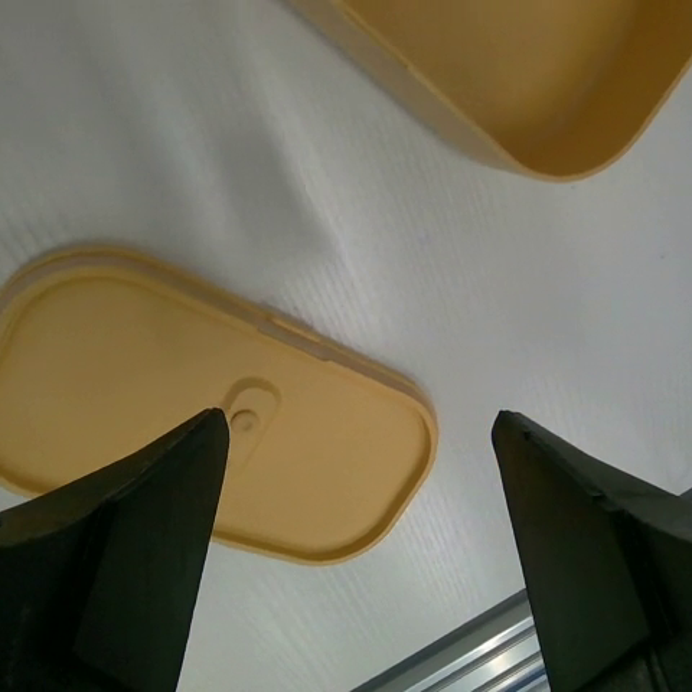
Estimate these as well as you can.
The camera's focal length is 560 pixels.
**Is the separation between the lid @ (104, 346) and the tool tip below 2in? (yes/no)**
no

